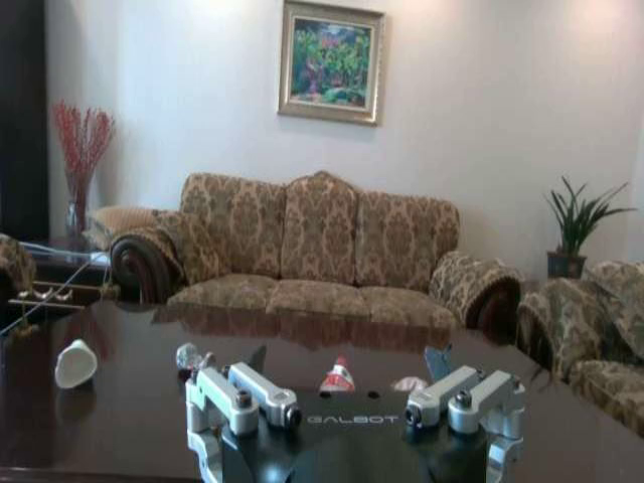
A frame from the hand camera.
> So how far away from us is the spot at pixel (236, 209) in this picture? I need it in metres.
2.37 meters or so.
> The spot at pixel (43, 347) or the spot at pixel (373, 318), which one's closer?
The spot at pixel (43, 347) is closer.
> If I'm looking through this camera, how far away is the spot at pixel (378, 200)? I need it in metres.
Its depth is about 2.43 meters.
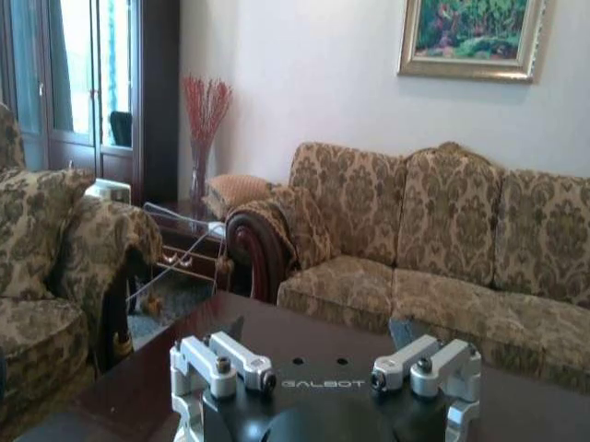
> So how far away from us is the spot at pixel (111, 212) in this picture? I need it in metres.
1.16 meters or so.
> The spot at pixel (62, 122) or the spot at pixel (431, 76), which one's closer?
The spot at pixel (431, 76) is closer.
> If I'm looking through this camera, how far away is the spot at pixel (234, 99)? I need it in metres.
Its depth is about 2.47 meters.
